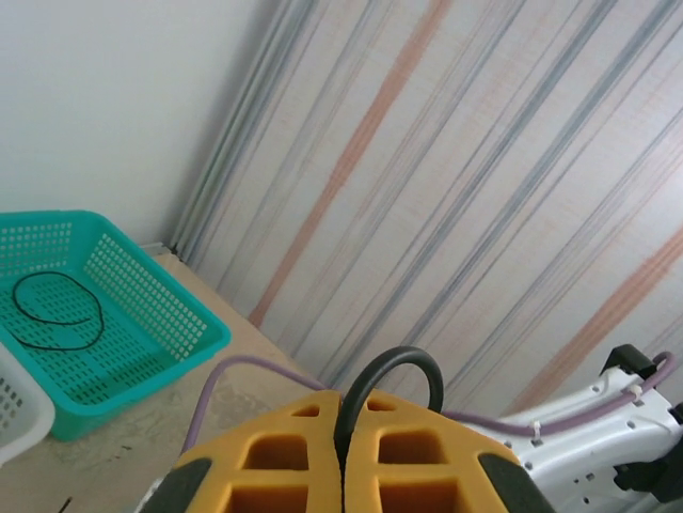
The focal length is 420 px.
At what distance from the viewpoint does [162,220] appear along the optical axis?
0.989m

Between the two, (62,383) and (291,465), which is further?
(62,383)

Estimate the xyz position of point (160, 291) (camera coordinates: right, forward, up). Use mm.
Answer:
(-286, 672, -61)

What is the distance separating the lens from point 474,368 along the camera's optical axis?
2.529 feet

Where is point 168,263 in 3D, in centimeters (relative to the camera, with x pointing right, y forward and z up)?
(-36.7, 90.1, -2.1)

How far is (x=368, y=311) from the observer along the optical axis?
2.745 feet

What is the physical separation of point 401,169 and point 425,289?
8.98 inches

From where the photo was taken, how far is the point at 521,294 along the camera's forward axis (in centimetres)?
72.3

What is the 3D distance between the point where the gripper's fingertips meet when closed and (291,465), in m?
0.023

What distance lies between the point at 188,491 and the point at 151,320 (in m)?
0.686

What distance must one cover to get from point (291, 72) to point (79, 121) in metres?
0.393

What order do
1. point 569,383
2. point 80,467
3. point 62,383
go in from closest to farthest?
point 80,467, point 62,383, point 569,383

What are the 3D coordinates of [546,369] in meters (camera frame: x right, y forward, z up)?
(0.367, 0.723, -0.202)

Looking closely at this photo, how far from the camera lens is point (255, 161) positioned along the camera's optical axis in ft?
2.916

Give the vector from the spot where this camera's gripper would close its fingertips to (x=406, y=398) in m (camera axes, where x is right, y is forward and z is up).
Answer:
(0.137, 0.735, -0.253)

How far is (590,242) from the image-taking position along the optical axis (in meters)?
0.671

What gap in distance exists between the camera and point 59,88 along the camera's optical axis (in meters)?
0.603

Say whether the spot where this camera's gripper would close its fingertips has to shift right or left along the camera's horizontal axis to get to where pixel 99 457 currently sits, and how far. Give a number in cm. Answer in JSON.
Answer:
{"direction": "left", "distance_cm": 28.4}

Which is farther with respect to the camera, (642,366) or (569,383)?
(569,383)

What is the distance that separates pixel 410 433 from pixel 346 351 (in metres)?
0.814

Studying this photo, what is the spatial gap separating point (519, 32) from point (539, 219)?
0.306 m

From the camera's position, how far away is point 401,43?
0.740m

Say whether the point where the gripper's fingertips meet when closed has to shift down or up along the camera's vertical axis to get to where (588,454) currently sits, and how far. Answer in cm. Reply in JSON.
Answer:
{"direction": "down", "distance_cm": 11.6}

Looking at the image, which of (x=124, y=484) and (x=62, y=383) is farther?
(x=62, y=383)

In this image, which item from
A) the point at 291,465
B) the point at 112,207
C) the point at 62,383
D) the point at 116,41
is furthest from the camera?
the point at 112,207

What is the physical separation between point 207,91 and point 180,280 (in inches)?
15.55

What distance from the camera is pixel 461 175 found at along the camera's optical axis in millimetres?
735
